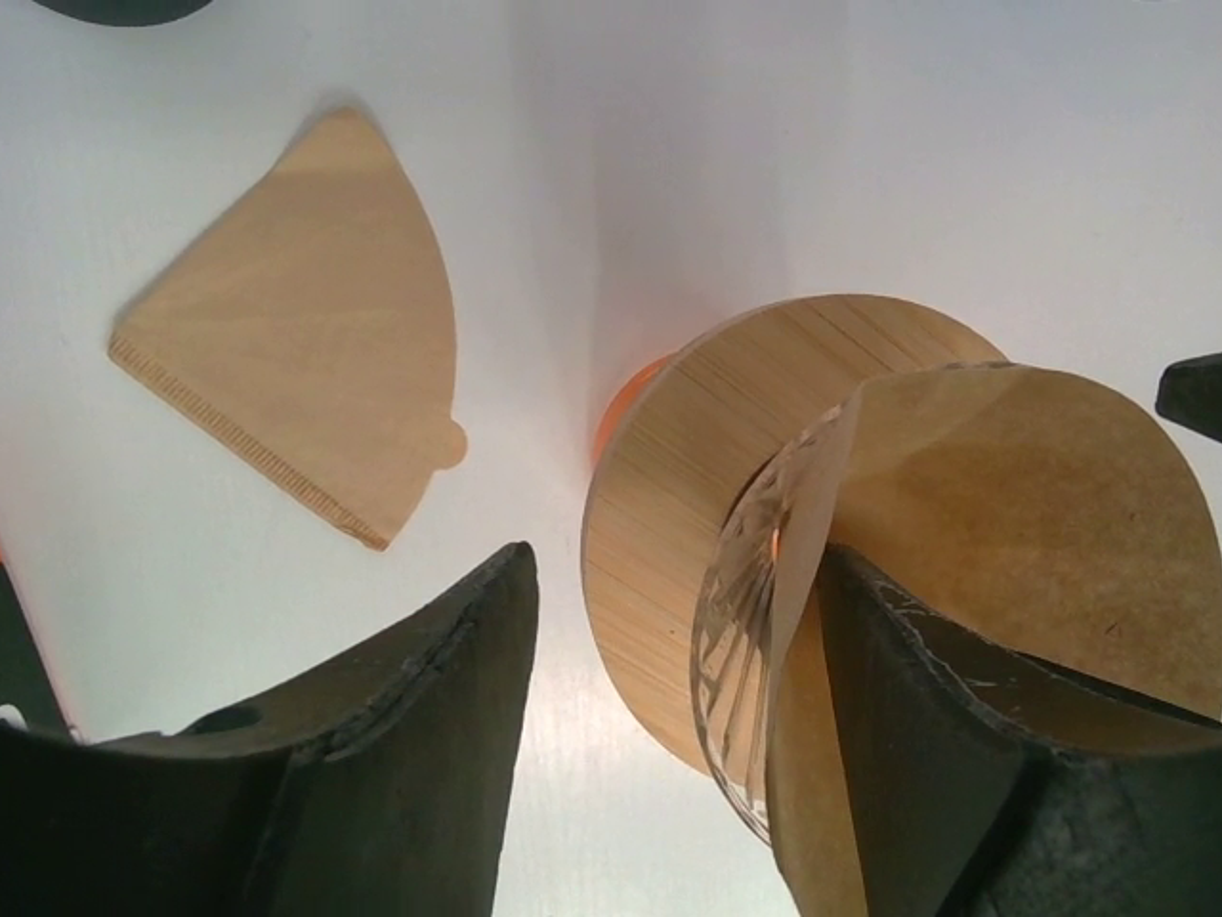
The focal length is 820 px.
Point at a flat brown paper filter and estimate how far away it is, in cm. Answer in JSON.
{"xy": [304, 316], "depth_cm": 28.7}
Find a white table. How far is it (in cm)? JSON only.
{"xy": [942, 155], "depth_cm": 32.7}
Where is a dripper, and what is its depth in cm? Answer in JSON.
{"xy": [694, 478], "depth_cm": 17.9}
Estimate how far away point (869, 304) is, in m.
0.180
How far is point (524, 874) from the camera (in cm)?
32.8
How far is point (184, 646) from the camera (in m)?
0.296
